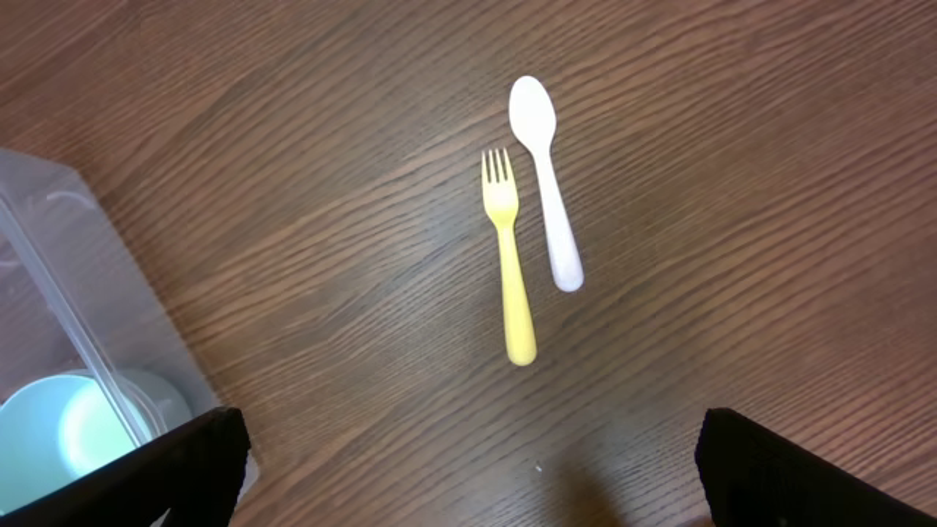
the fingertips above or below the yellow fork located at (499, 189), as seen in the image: Below
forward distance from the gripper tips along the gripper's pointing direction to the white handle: 25.4 cm
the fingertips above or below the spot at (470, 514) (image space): Above
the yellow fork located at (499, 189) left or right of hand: Right
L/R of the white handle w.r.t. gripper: Right
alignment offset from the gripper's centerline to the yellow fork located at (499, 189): Right: 2.5 cm; down: 2.7 cm
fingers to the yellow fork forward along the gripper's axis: 27.4 cm
